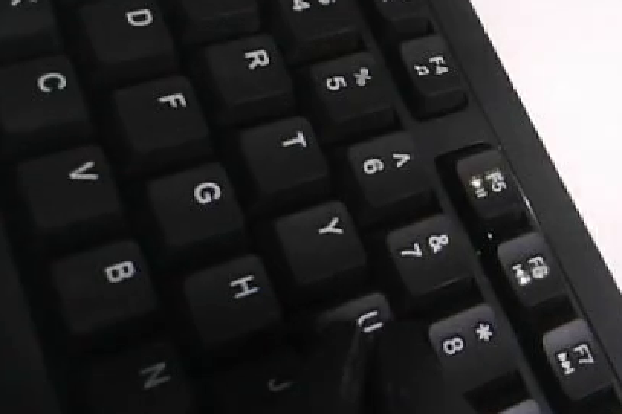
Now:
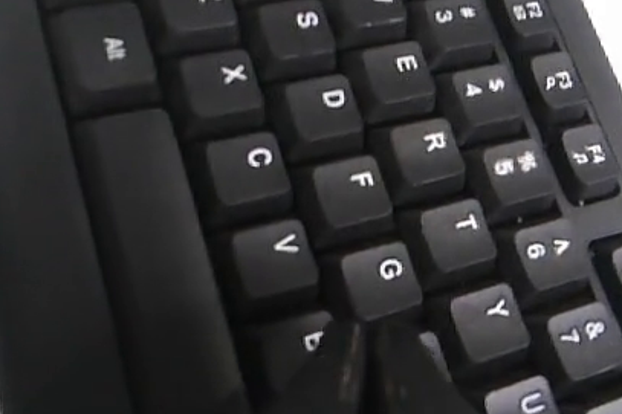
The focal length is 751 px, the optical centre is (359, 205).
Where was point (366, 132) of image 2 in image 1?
[179, 57]
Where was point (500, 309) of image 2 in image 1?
[333, 227]
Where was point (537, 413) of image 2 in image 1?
[375, 331]
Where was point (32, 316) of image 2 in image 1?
out of view
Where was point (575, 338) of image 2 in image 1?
[417, 252]
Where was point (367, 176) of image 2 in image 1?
[179, 97]
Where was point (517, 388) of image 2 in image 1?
[352, 307]
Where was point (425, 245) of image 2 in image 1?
[246, 166]
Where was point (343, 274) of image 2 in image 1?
[150, 200]
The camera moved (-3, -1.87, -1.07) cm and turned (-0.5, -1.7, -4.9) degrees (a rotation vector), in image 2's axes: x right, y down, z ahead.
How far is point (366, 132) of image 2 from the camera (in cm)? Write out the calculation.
Match in image 1: (179, 57)
Lens distortion: small
Corrected for the turn = (179, 57) rotated by (0.5, 1.7, 4.9) degrees = (216, 37)
Disparity in x = 216 - 366 = -150 px
Pixels from centre = 216 - 359 = -143 px
Depth = (focal length × move right - pixels from centre × move ahead) / disparity = (751 × (-3) - (-143) × (-1.07)) / (-150) = (-2253 - 153.01) / (-150) = -2406.01 / (-150) = 16.0 cm
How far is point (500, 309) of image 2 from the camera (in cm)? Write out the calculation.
Match in image 1: (333, 227)
Lens distortion: small
Corrected for the turn = (333, 227) rotated by (0.5, 1.7, 4.9) degrees = (354, 219)
Disparity in x = 354 - 500 = -146 px
Pixels from centre = 354 - 359 = -5 px
Depth = (focal length × move right - pixels from centre × move ahead) / disparity = (751 × (-3) - (-5) × (-1.07)) / (-146) = (-2253 - 5.35) / (-146) = -2258.35 / (-146) = 15.5 cm
